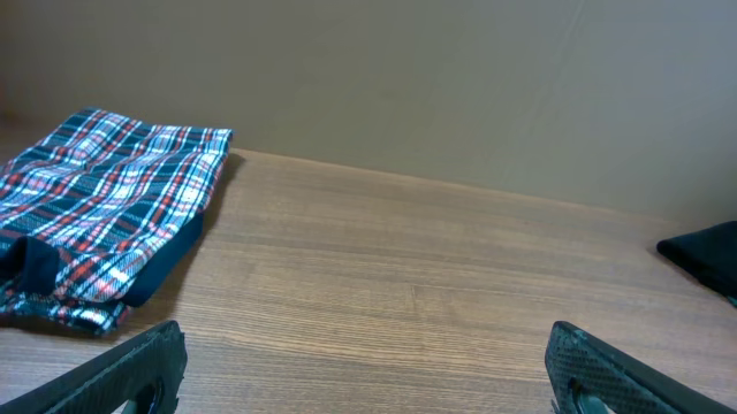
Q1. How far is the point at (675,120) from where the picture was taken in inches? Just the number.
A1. 23.1

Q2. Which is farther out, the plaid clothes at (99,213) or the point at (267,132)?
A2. point at (267,132)

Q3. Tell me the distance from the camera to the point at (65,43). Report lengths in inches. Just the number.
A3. 20.8

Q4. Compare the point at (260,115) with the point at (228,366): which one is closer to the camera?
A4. point at (228,366)

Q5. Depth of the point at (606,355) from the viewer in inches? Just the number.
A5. 2.9

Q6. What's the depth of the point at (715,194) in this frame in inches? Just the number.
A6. 25.9

